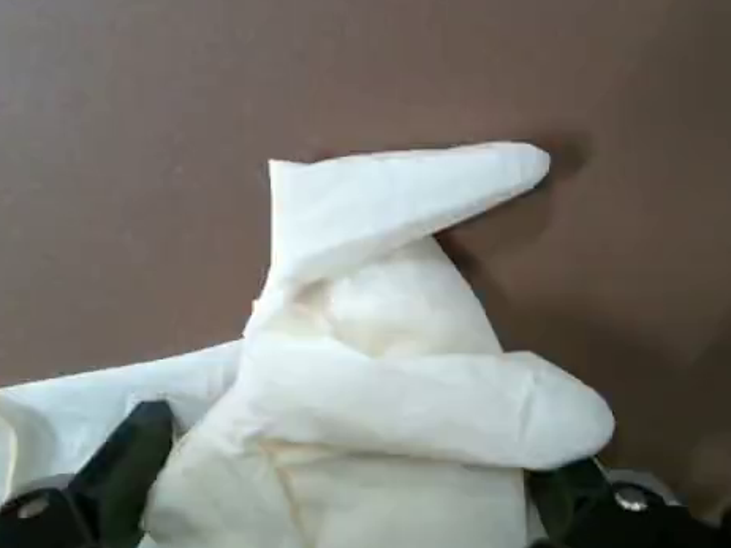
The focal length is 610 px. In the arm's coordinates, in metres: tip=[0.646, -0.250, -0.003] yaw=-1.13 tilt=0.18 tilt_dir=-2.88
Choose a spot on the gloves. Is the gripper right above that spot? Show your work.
Gloves: at (385, 365)
Spot straight below the gripper: (352, 405)
Offset right in the image ≈ 0.010 m
Offset up in the image ≈ 0.033 m
Image right, in the arm's axes = (cos(yaw), sin(yaw)) = (cos(-1.13), sin(-1.13)) = (0.427, -0.904)
Image up, in the arm's axes = (-sin(yaw), cos(yaw)) = (0.904, 0.427)
Move = offset right · image right + offset up · image up = 0.010 · (0.427, -0.904) + 0.033 · (0.904, 0.427) = (0.034, 0.005) m
New position = tip + move = (0.646, -0.250) + (0.034, 0.005) = (0.680, -0.245) m
Length of the move = √(0.034² + 0.005²) = 0.034 m
Lined up (within 0.02 m)? 0.034 ≥ 0.02, so no
